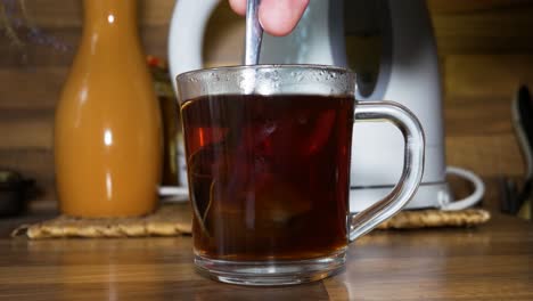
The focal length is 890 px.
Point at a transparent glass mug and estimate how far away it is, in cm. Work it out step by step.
Position in the image: (281, 170)
Opposite edges: (256, 284), (304, 65)
Size in pixels = √((304 - 256)² + (284 - 65)²) = 224 px
Real size ≈ 10.1 cm
Depth = focal length × real size / size in pixels = 890 × 10.1 / 224 = 40.1 cm
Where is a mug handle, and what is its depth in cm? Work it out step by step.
Position in the image: (408, 170)
Opposite edges: (376, 226), (401, 105)
Size in pixels = √((401 - 376)² + (226 - 105)²) = 124 px
Real size ≈ 5.9 cm
Depth = focal length × real size / size in pixels = 890 × 5.9 / 124 = 42.3 cm
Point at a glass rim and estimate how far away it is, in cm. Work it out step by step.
Position in the image: (264, 66)
Opposite edges: (175, 78), (349, 68)
Size in pixels = √((349 - 175)² + (78 - 68)²) = 174 px
Real size ≈ 8.1 cm
Depth = focal length × real size / size in pixels = 890 × 8.1 / 174 = 41.4 cm
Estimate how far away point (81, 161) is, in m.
0.58
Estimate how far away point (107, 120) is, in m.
0.58
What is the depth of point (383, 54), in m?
0.57
